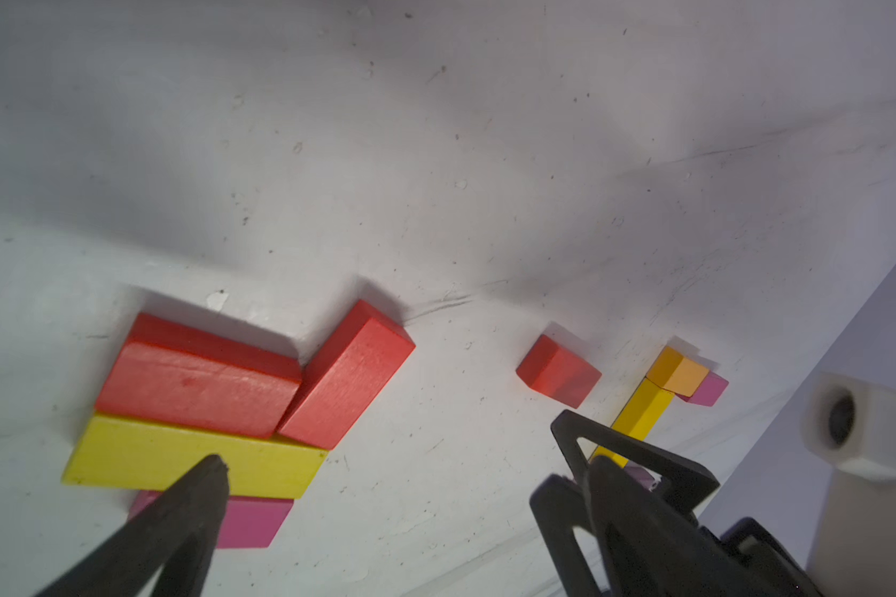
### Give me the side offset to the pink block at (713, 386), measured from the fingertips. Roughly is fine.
28 centimetres right

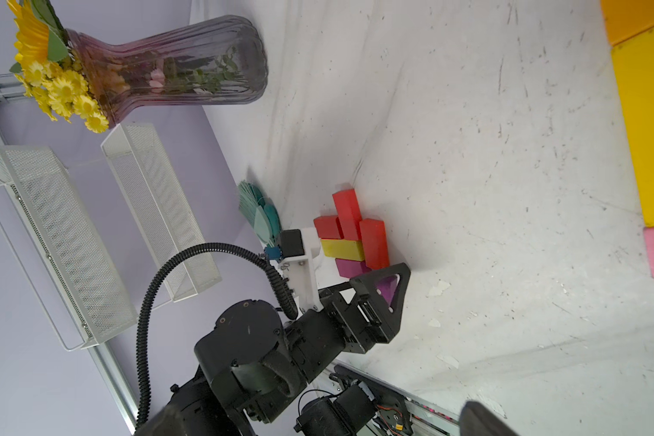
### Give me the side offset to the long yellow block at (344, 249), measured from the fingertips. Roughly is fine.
3 centimetres right

